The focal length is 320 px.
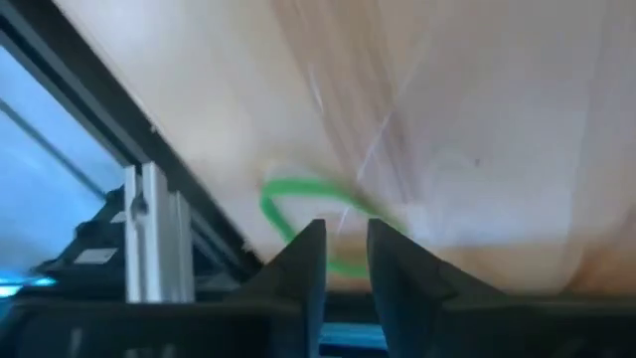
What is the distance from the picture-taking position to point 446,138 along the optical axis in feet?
0.316

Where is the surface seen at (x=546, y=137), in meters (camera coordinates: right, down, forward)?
(0.063, -0.012, 0.089)

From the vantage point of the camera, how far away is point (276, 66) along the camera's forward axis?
9.3 centimetres

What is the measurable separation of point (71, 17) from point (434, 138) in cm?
11.5

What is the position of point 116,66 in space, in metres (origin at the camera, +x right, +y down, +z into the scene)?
(-0.065, -0.037, 0.106)

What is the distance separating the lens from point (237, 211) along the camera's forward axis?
147mm

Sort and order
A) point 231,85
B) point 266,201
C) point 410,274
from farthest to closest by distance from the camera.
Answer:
point 266,201 > point 231,85 > point 410,274

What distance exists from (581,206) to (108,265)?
29.1 cm

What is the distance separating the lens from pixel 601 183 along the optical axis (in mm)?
95

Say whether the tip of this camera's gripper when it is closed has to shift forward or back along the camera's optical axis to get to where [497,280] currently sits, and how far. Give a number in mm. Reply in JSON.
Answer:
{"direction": "forward", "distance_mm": 29}

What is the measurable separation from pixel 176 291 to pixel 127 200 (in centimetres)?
4.4

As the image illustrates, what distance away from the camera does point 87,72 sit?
0.109 m

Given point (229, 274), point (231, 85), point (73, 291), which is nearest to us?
point (231, 85)

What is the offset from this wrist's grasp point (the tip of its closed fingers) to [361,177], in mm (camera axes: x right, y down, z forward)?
(5, -19, 5)

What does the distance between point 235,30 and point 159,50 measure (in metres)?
0.027

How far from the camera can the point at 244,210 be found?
0.475 ft

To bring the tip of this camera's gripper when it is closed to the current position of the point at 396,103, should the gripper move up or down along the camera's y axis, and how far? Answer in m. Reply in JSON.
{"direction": "up", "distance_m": 0.040}

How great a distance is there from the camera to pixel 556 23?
70mm

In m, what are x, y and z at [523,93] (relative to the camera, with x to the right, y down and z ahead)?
(0.053, -0.022, 0.082)

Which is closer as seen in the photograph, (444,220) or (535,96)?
(535,96)

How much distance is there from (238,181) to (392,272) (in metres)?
0.074

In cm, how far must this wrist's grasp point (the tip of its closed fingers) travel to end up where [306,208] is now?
2.9

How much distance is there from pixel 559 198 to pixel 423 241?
0.049 m

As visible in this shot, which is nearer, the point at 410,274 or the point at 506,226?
the point at 410,274

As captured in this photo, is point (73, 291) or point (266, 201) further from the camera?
point (73, 291)

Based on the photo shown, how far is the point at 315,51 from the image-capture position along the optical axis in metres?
0.087

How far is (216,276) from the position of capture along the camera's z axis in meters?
0.180
